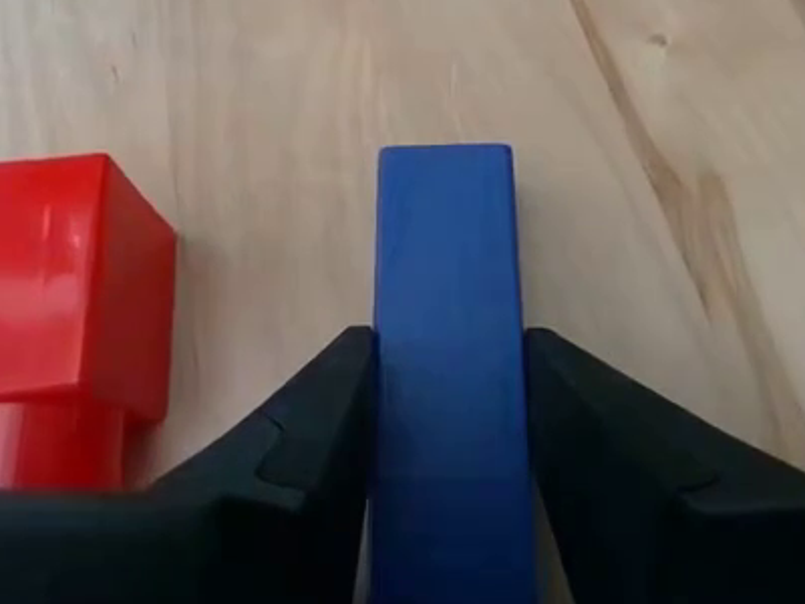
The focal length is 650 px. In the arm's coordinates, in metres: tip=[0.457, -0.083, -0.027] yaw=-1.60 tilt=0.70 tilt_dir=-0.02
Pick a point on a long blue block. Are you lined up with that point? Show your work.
Long blue block: at (441, 323)
Where the gripper would land, going straight down: (447, 369)
Gap right in the image ≈ -0.001 m
Gap up in the image ≈ 0.006 m
Image right, in the arm's axes = (cos(yaw), sin(yaw)) = (cos(-1.60), sin(-1.60)) = (-0.029, -1.000)
Image up, in the arm's axes = (-sin(yaw), cos(yaw)) = (1.000, -0.029)
Move = gap right · image right + gap up · image up = -0.001 · (-0.029, -1.000) + 0.006 · (1.000, -0.029) = (0.006, 0.001) m
New position = tip + move = (0.457, -0.083) + (0.006, 0.001) = (0.463, -0.082) m
Distance to move = √(0.006² + 0.001²) = 0.006 m
Lined up (within 0.02 m)? 0.006 < 0.02, so yes
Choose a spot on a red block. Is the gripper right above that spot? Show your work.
Red block: at (31, 323)
Where the gripper would land, going straight down: (447, 369)
Gap right in the image ≈ -0.060 m
Gap up in the image ≈ 0.003 m
Image right, in the arm's axes = (cos(yaw), sin(yaw)) = (cos(-1.60), sin(-1.60)) = (-0.029, -1.000)
Image up, in the arm's axes = (-sin(yaw), cos(yaw)) = (1.000, -0.029)
Move = gap right · image right + gap up · image up = -0.060 · (-0.029, -1.000) + 0.003 · (1.000, -0.029) = (0.005, 0.060) m
New position = tip + move = (0.457, -0.083) + (0.005, 0.060) = (0.462, -0.023) m
Distance to move = √(0.005² + 0.060²) = 0.060 m
Lined up (within 0.02 m)? 0.060 ≥ 0.02, so no
